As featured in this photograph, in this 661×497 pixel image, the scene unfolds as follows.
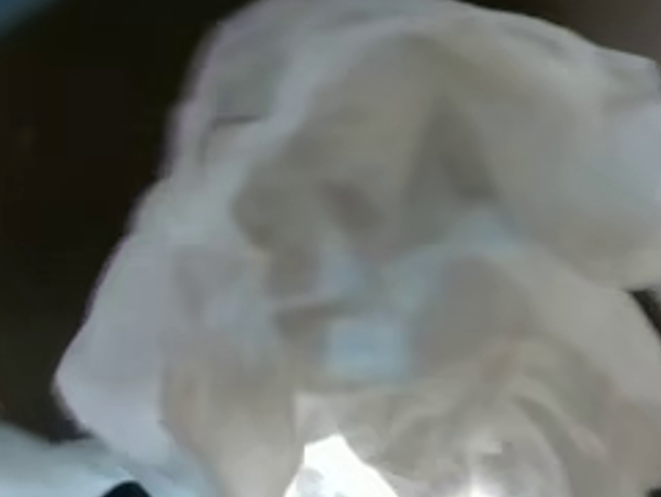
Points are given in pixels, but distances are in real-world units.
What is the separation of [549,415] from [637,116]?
0.036 meters

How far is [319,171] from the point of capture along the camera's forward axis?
0.095 metres

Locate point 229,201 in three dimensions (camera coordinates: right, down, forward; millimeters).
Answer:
(-11, -5, 96)

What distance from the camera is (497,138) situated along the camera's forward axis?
9.6 cm

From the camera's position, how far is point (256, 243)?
95 millimetres

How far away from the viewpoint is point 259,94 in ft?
0.321

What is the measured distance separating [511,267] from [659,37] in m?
0.032

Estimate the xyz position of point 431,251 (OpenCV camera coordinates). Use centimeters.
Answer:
(1.1, 0.0, 9.6)

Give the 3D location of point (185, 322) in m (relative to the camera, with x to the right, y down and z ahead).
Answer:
(-0.015, 0.008, 0.095)

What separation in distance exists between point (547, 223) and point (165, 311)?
4.2 centimetres

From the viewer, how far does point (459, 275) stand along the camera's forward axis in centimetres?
9.5

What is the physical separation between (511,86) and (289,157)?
0.025 m

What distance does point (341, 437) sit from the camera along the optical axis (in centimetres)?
9.6

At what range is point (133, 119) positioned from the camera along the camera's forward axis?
111 mm

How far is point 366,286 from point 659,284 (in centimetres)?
4.0

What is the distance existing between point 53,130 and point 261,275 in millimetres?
37

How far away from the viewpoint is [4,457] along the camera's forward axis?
127 mm

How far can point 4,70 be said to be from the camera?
0.111 meters
